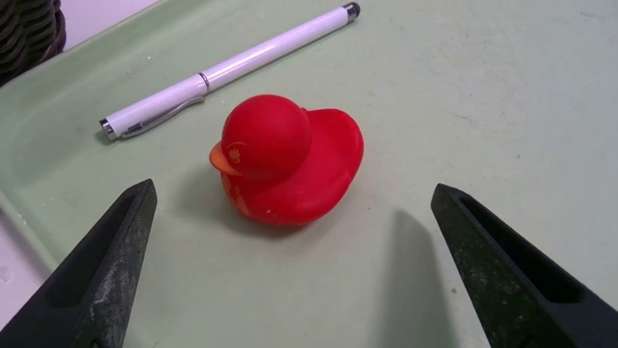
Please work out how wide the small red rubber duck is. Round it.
2 in
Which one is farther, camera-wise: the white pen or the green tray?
the white pen
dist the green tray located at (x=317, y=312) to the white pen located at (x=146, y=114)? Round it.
4 in
